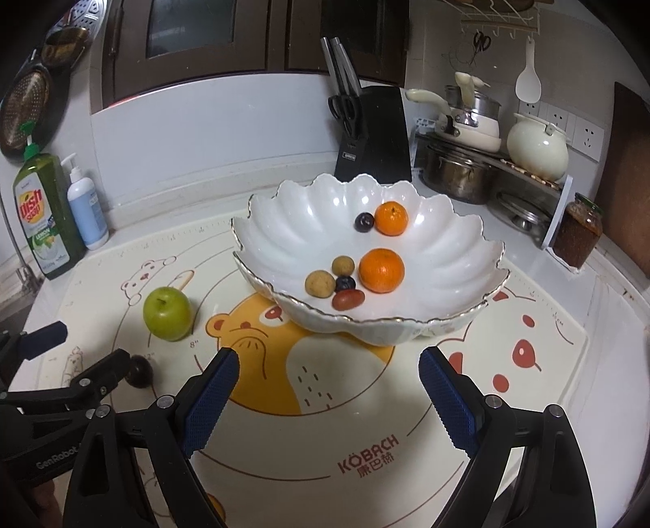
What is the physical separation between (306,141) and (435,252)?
0.38 meters

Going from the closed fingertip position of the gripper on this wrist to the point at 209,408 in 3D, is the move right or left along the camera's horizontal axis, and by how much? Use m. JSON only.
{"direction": "left", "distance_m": 0.046}

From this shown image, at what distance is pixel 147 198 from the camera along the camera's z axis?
14.78 inches

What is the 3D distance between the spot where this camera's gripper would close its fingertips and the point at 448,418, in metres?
0.07

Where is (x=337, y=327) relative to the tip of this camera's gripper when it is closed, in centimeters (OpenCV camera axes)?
(0.5, -0.5, 3.5)

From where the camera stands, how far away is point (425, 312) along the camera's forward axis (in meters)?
0.23

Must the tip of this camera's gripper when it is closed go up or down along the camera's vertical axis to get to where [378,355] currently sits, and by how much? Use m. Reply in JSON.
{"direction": "down", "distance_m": 0.028}

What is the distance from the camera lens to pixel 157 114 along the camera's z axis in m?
0.30

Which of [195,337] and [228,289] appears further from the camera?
[228,289]

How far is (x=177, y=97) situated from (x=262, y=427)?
1.687ft

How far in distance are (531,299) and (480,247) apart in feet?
0.40

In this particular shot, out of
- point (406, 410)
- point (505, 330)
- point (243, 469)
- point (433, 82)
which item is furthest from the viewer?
point (433, 82)

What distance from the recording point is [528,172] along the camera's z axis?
359 mm

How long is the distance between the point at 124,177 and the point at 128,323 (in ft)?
1.07

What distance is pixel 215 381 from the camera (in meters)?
0.09

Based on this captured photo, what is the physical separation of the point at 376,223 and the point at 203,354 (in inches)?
10.51

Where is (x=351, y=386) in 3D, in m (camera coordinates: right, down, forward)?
(0.017, 0.082, 0.181)

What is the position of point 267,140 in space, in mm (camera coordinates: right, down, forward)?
(-127, -285, 448)

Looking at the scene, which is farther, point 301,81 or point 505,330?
point 301,81

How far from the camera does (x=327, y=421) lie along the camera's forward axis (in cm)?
15.8

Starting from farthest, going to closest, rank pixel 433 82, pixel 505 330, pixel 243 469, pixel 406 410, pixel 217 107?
pixel 433 82 > pixel 217 107 > pixel 505 330 > pixel 406 410 > pixel 243 469

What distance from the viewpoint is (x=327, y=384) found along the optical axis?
7.15 inches

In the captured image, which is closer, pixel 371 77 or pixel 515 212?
pixel 515 212

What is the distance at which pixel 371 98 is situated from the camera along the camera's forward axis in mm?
366

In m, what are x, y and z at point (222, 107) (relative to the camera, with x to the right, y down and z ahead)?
(-0.200, -0.326, 0.359)

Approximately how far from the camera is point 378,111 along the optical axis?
39.0cm

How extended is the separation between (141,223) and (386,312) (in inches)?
18.34
